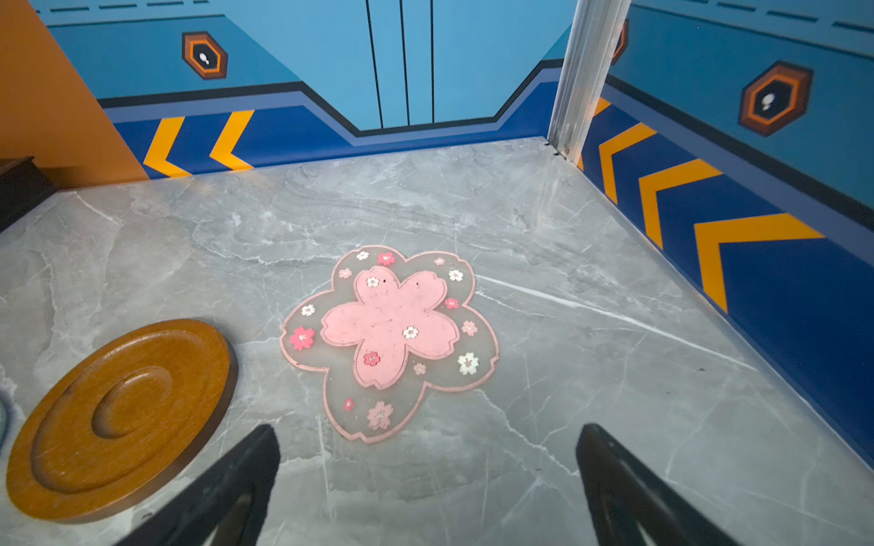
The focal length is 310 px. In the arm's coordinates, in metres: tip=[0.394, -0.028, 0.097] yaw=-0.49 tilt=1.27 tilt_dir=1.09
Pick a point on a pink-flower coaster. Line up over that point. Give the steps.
Pink-flower coaster: at (402, 338)
Going straight down, the gripper lands at: (434, 506)
Error right in the image ≈ -0.022 m
Error up in the image ≈ 0.092 m
Image right, in the arm's axes = (cos(yaw), sin(yaw)) = (cos(-0.49), sin(-0.49)) = (0.882, -0.471)
Image up, in the arm's axes = (-sin(yaw), cos(yaw)) = (0.471, 0.882)
Move = error right × image right + error up × image up = -0.022 × (0.882, -0.471) + 0.092 × (0.471, 0.882) = (0.024, 0.092) m
Target = tip + move = (0.394, -0.028) + (0.024, 0.092) = (0.418, 0.064) m
Distance to move = √(0.024² + 0.092²) = 0.095 m
Lined up already (within 0.02 m)? 0.095 ≥ 0.02, so no
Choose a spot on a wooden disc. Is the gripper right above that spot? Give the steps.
Wooden disc: at (125, 419)
Going straight down, the gripper lands at: (434, 506)
Error right in the image ≈ -0.188 m
Error up in the image ≈ 0.040 m
Image right, in the arm's axes = (cos(yaw), sin(yaw)) = (cos(-0.49), sin(-0.49)) = (0.882, -0.471)
Image up, in the arm's axes = (-sin(yaw), cos(yaw)) = (0.471, 0.882)
Move = error right × image right + error up × image up = -0.188 × (0.882, -0.471) + 0.040 × (0.471, 0.882) = (-0.147, 0.124) m
Target = tip + move = (0.394, -0.028) + (-0.147, 0.124) = (0.247, 0.096) m
Distance to move = √((-0.147)² + 0.124²) = 0.192 m
Lined up (within 0.02 m)? 0.192 ≥ 0.02, so no
